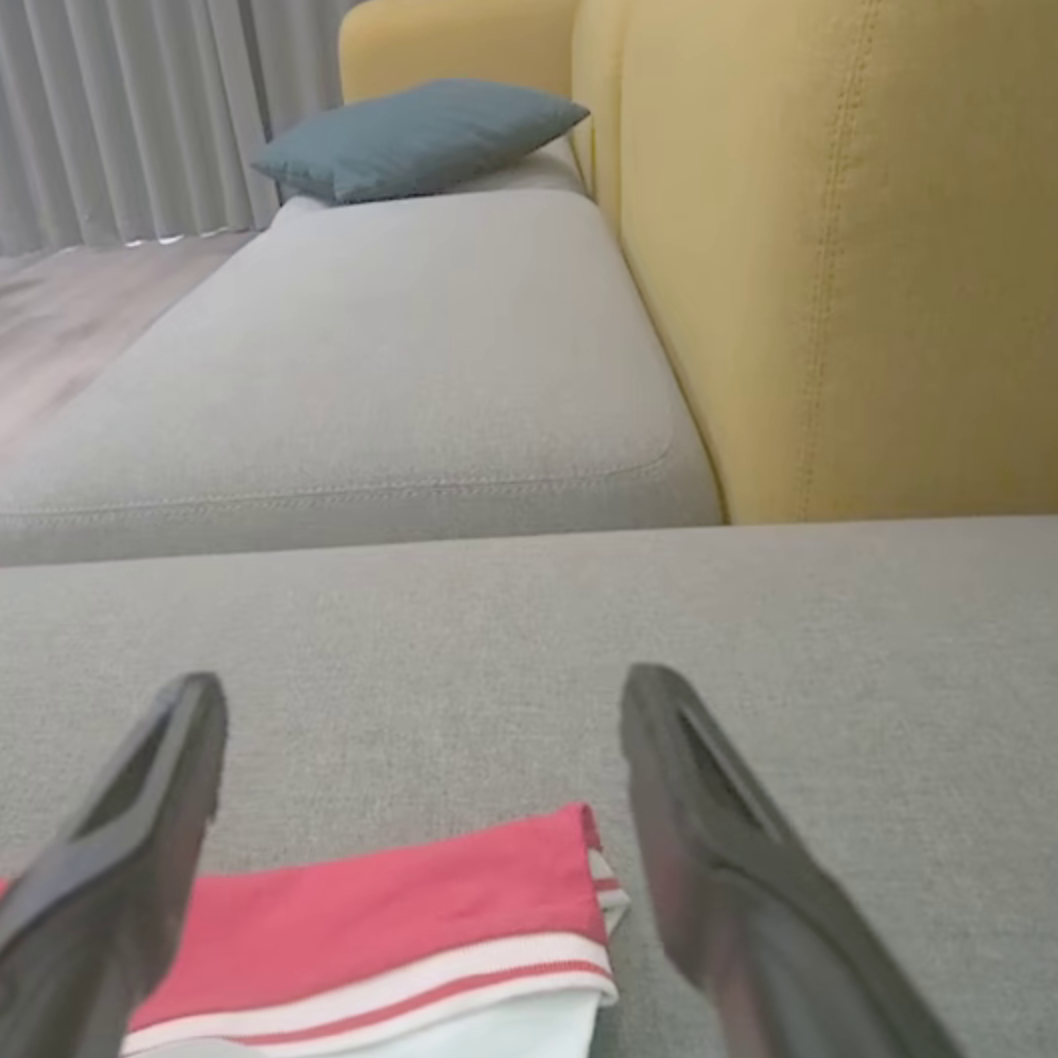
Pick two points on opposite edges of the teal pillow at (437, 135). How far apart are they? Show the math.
True size ≈ 53.4 cm
Edge pixels: (275, 180), (564, 100)
Apparent size = sqrt((564 - 275)^2 + (180 - 100)^2) = 300 px
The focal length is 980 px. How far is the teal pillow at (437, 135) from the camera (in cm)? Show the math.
Depth = focal length * true size / apparent size = 980 * 53.4 / 300 = 174.4 cm
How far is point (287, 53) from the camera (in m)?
3.460
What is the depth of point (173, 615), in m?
0.458
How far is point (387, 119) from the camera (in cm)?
172.7
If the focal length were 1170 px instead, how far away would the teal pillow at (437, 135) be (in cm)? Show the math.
Depth = focal length * true size / apparent size = 1170 * 53.4 / 300 = 208.3 cm
